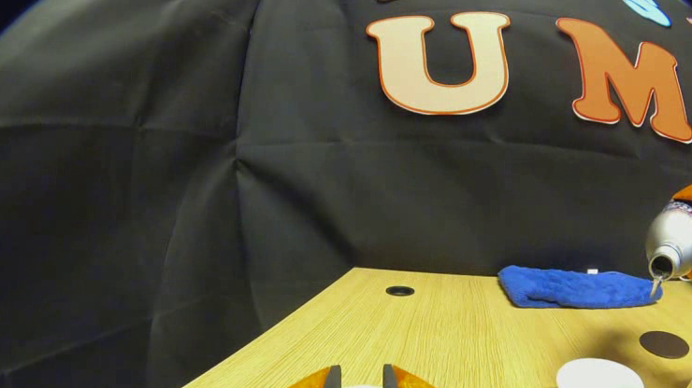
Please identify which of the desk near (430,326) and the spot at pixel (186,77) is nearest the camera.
desk near (430,326)
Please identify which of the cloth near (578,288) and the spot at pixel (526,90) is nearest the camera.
cloth near (578,288)
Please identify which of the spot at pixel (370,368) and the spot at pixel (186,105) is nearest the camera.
spot at pixel (370,368)
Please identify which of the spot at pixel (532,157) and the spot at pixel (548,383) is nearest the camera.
spot at pixel (548,383)
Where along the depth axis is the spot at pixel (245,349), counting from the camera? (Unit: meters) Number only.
0.298
